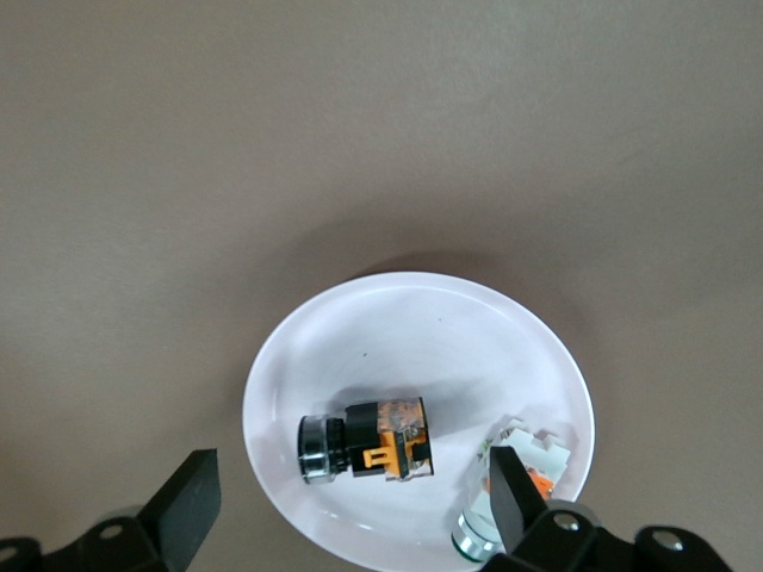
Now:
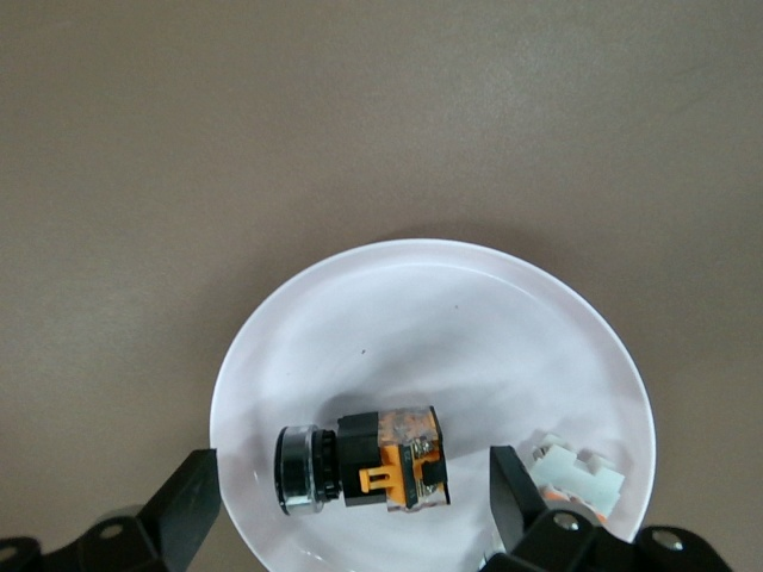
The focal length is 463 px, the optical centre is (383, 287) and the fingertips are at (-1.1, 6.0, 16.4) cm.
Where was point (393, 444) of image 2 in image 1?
[389, 431]
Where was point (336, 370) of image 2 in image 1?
[343, 368]
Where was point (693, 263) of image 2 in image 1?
[630, 285]
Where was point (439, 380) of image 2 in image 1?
[426, 376]
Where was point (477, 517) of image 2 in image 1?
[457, 482]
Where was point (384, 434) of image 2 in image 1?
[382, 422]
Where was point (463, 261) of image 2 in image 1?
[448, 286]
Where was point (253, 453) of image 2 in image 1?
[278, 434]
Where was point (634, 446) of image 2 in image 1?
[580, 427]
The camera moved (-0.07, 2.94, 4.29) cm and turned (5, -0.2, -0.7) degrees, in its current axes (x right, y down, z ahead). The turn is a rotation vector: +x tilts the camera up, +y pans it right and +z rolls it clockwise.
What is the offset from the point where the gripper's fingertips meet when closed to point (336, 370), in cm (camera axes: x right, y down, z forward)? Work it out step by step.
Match in image 1: (343, 368)
Lens distortion: small
With the camera's turn undone = (343, 368) rotated by (-5, 0.2, 0.7) degrees = (343, 410)
Disparity in y = 410 − 370 = 40 px
Pixels from centre = 410 − 287 = 123 px
Depth = (focal length × move down − pixels from centre × move ahead) / disparity = (463 × 2.94 − 123 × 4.29) / 40 = (1361.22 − 527.67) / 40 = 833.55 / 40 = 20.8 cm
Right of the camera = (x − centre x) × depth / focal length = (336 − 383) × 20.8 / 463 = -2.1 cm
Down from the camera = (y − centre y) × depth / focal length = (370 − 287) × 20.8 / 463 = 3.7 cm
From the fingertips = (right, down, depth) − fingertips = (-2.1, 3.7, 20.8) − (-1.1, 6.0, 16.4) = (-1.0, -2.3, 4.4) cm
If I closed now, would that point be between the fingertips? no
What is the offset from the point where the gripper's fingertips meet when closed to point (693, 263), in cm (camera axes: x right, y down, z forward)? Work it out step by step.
Match in image 1: (630, 285)
Lens distortion: small
With the camera's turn undone = (630, 285) rotated by (-5, 0.2, 0.7) degrees = (633, 329)
Disparity in y = 329 − 263 = 66 px
Pixels from centre = 329 − 287 = 42 px
Depth = (focal length × move down − pixels from centre × move ahead) / disparity = (463 × 2.94 − 42 × 4.29) / 66 = (1361.22 − 180.18) / 66 = 1181.04 / 66 = 17.9 cm
Right of the camera = (x − centre x) × depth / focal length = (693 − 383) × 17.9 / 463 = 12.0 cm
Down from the camera = (y − centre y) × depth / focal length = (263 − 287) × 17.9 / 463 = -0.9 cm
From the fingertips = (right, down, depth) − fingertips = (12.0, -0.9, 17.9) − (-1.1, 6.0, 16.4) = (13.1, -6.9, 1.5) cm
If I closed now, would that point be between the fingertips? no
